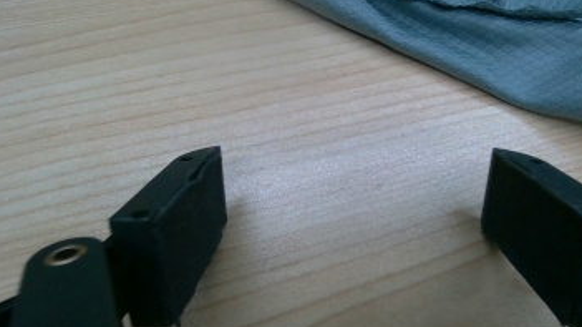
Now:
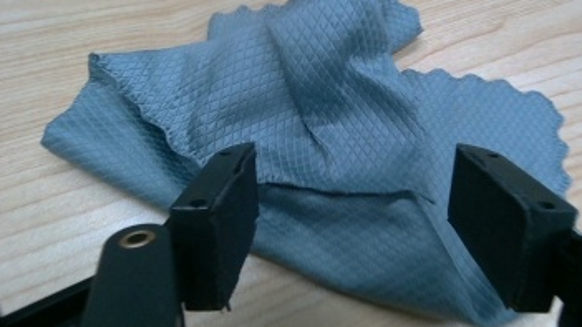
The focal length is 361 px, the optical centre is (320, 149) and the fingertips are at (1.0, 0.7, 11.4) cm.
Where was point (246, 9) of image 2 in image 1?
out of view
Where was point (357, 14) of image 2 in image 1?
out of view
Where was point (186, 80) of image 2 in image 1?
out of view
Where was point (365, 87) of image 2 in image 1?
out of view
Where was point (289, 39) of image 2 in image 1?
out of view
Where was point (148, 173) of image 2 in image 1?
out of view
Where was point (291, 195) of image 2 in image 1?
[479, 20]
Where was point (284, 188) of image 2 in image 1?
[473, 13]
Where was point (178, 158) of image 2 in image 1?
out of view
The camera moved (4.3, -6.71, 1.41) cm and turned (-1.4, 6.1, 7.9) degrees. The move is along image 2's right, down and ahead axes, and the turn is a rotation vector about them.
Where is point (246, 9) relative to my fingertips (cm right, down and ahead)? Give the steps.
In image 1: out of view, so can't triangulate
Depth: about 16.5 cm
Right of the camera = (x - centre x) * depth / focal length = (246 - 320) * 16.5 / 361 = -3.4 cm
Down from the camera = (y - centre y) * depth / focal length = (9 - 149) * 16.5 / 361 = -6.4 cm
Offset = (right, down, depth) - fingertips = (-3.4, -6.4, 16.5) - (1.0, 0.7, 11.4) = (-4.4, -7.1, 5.1) cm
If I closed now, would that point be between the fingertips? no
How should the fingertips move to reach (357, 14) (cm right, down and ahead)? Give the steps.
In image 1: out of view, so can't triangulate
Depth: about 12.8 cm
Right of the camera = (x - centre x) * depth / focal length = (357 - 320) * 12.8 / 361 = 1.3 cm
Down from the camera = (y - centre y) * depth / focal length = (14 - 149) * 12.8 / 361 = -4.8 cm
Offset = (right, down, depth) - fingertips = (1.3, -4.8, 12.8) - (1.0, 0.7, 11.4) = (0.3, -5.5, 1.4) cm
If I closed now, would that point be between the fingertips? no
